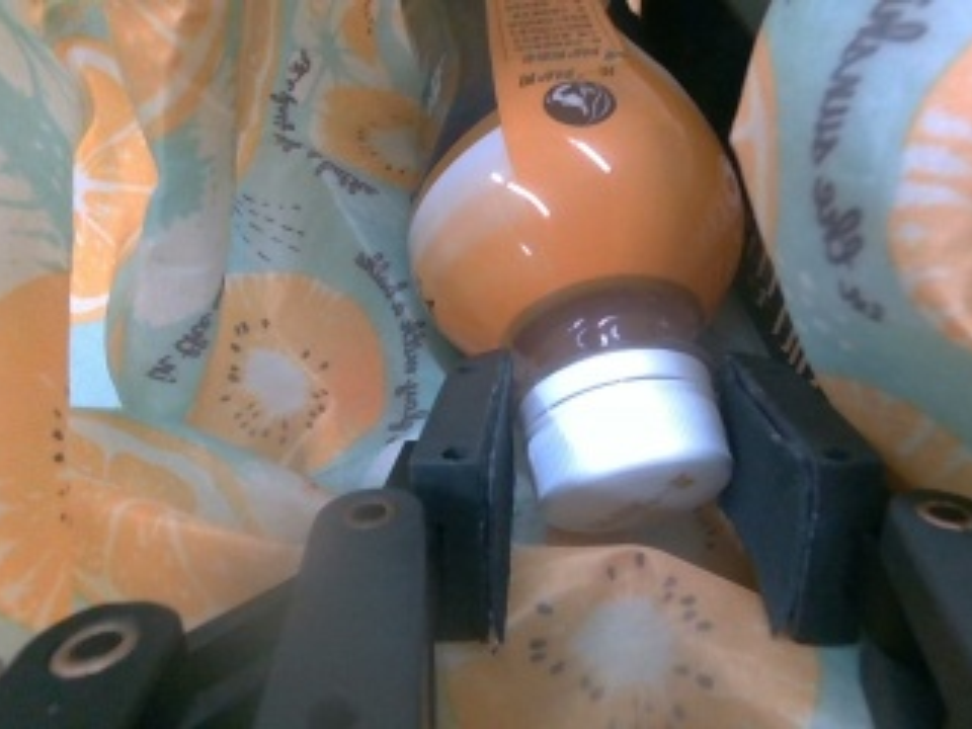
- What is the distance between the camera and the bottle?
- 11.4 centimeters
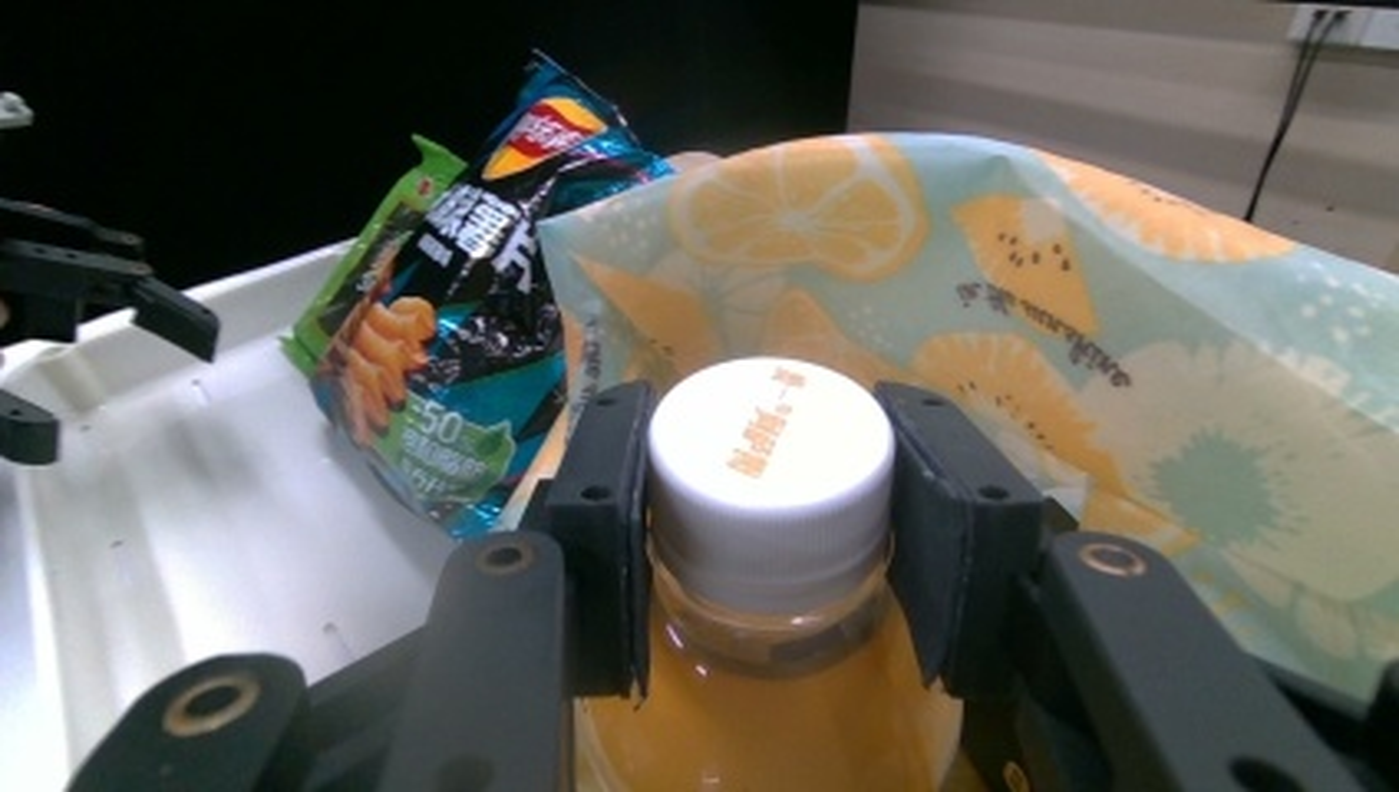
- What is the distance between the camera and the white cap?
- 9.0 centimeters
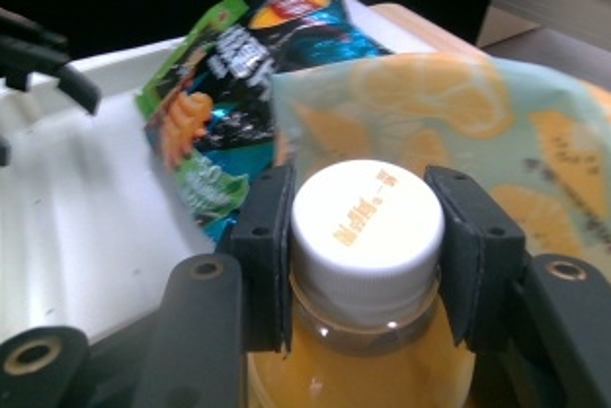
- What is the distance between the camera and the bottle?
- 9.0 centimeters
